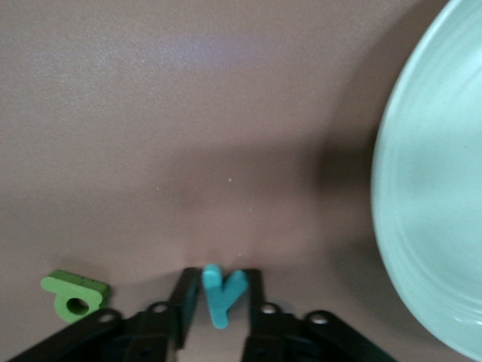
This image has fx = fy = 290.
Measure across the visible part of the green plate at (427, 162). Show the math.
Physical span ≈ 12.5 cm
Edge pixels: (427, 32), (427, 327)
Apparent span = 327 - 32 = 295 px
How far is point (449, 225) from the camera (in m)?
0.14
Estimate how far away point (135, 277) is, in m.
0.16
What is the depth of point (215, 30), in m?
0.13
